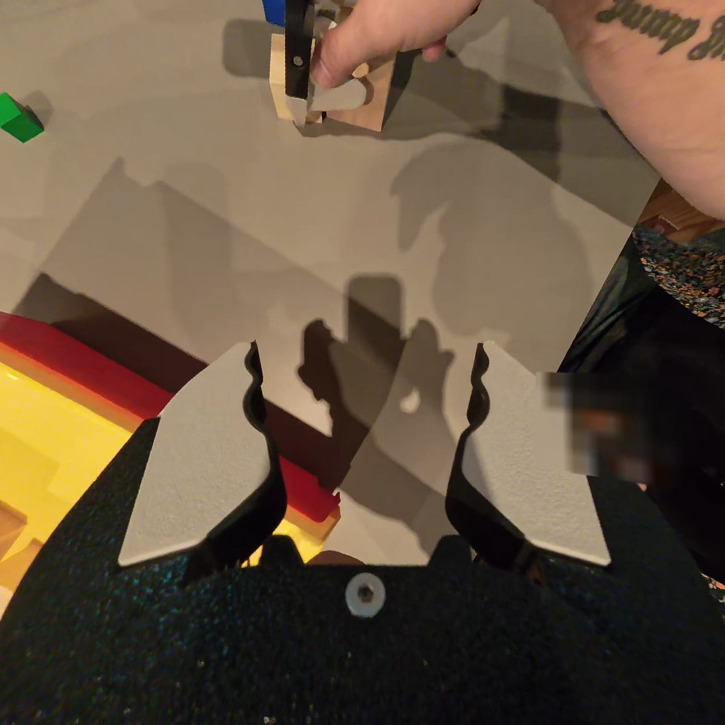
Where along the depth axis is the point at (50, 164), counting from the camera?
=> about 11.3 inches
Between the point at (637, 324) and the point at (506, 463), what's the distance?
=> about 17.2 inches
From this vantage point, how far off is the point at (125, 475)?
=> about 2.8 inches
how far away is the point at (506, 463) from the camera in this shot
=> about 2.9 inches
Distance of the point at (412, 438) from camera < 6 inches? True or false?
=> false
